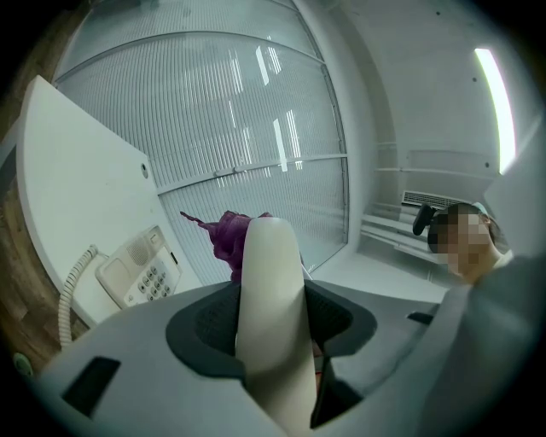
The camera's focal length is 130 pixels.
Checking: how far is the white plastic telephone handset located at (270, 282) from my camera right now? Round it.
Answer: 9cm
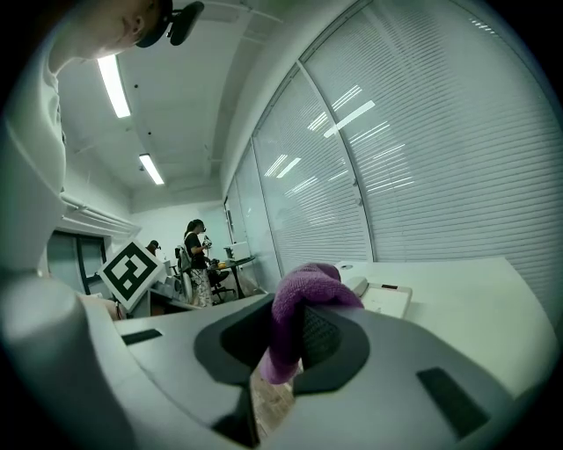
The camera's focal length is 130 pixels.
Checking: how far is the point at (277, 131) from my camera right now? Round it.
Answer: 111cm
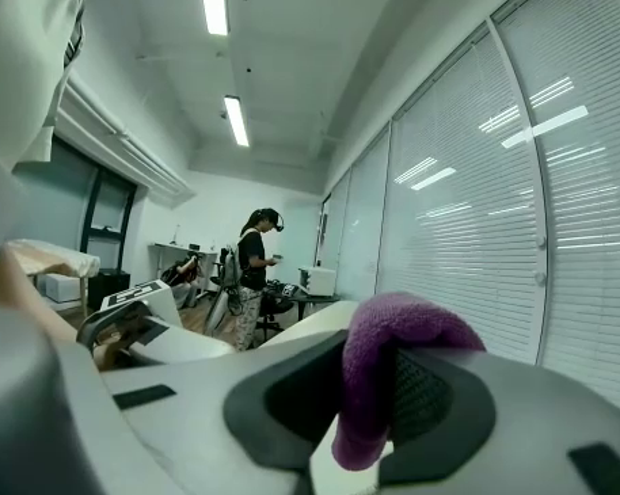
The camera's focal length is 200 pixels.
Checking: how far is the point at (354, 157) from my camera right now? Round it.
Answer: 240cm
